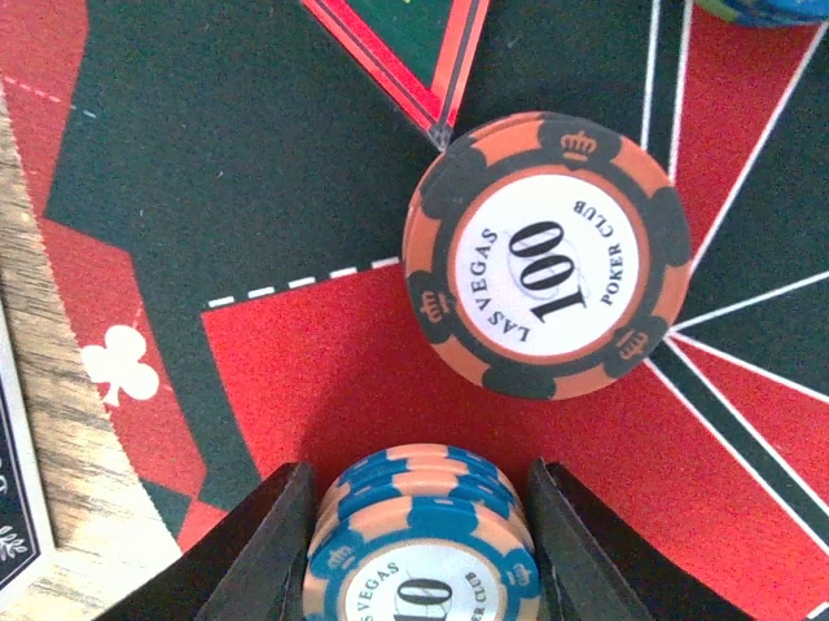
Question: Test: the chip seen at (548, 252) width greater than 6 cm? Write 1 for yes and 0 for no.
Answer: 0

Question: Say the depth of the chip seen at (548, 252).
Answer: Around 7.0 cm

